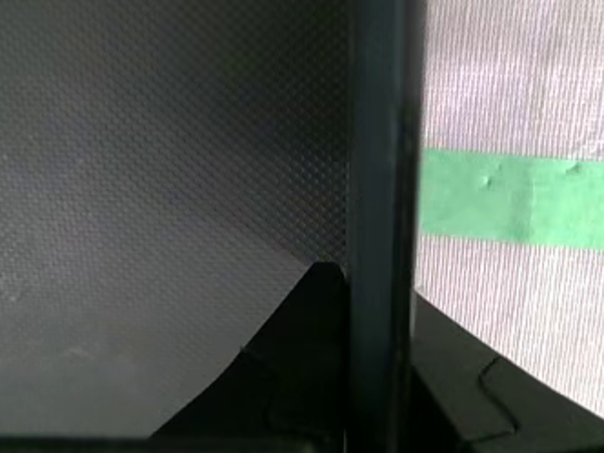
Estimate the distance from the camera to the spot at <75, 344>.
The camera is 15.9 centimetres from the spot at <75, 344>.
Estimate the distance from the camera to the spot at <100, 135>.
The camera is 14.0 centimetres from the spot at <100, 135>.
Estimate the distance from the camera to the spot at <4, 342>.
The camera is 16.3 centimetres from the spot at <4, 342>.
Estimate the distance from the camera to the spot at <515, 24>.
The camera is 13.6 centimetres from the spot at <515, 24>.
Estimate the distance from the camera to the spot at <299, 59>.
The camera is 12.7 centimetres from the spot at <299, 59>.
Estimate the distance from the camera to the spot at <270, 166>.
The camera is 13.6 centimetres from the spot at <270, 166>.
